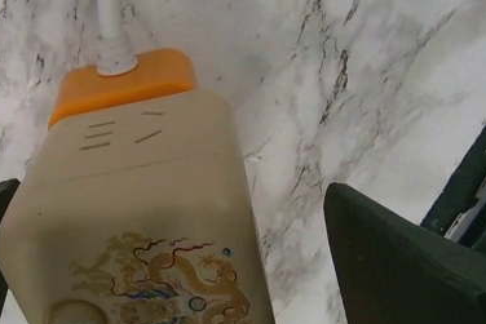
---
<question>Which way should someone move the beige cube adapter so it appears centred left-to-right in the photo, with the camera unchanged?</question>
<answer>right</answer>
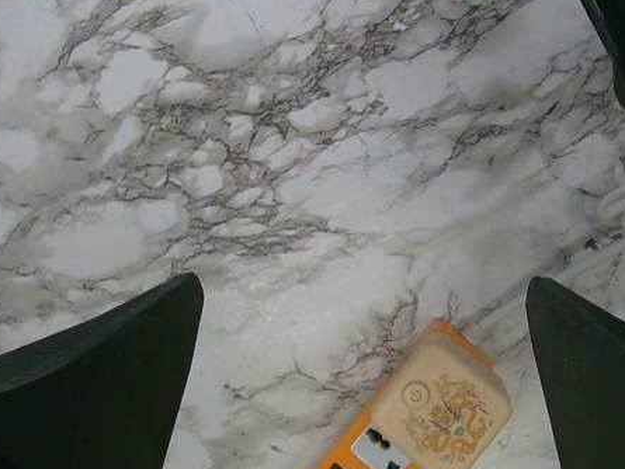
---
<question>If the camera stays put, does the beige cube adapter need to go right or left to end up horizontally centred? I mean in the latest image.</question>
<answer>left</answer>
